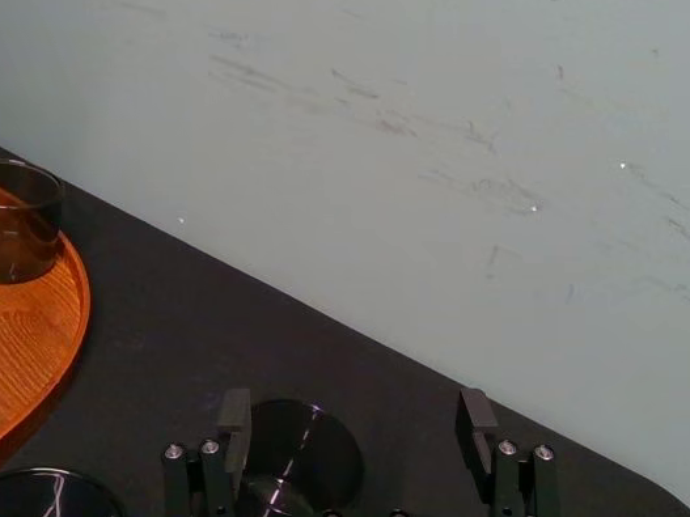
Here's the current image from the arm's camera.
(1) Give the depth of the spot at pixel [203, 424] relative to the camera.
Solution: ~30 centimeters.
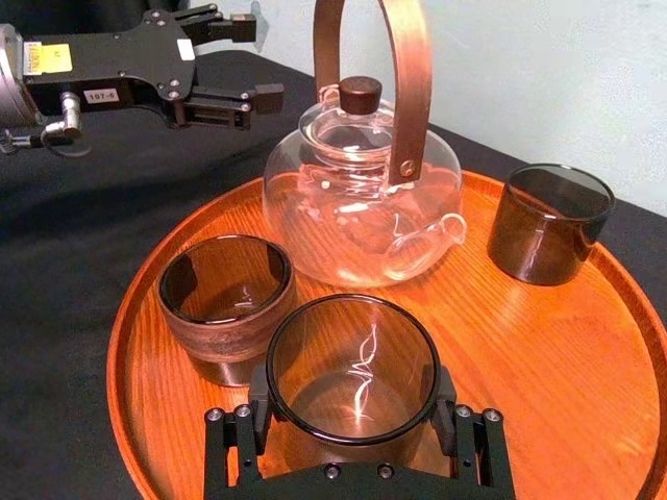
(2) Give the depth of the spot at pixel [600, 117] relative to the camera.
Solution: ~35 centimeters.
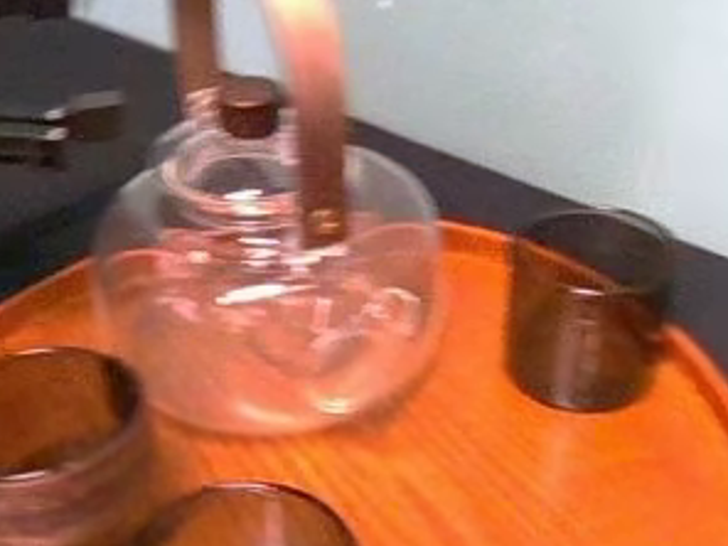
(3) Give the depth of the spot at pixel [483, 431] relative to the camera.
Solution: ~37 centimeters.
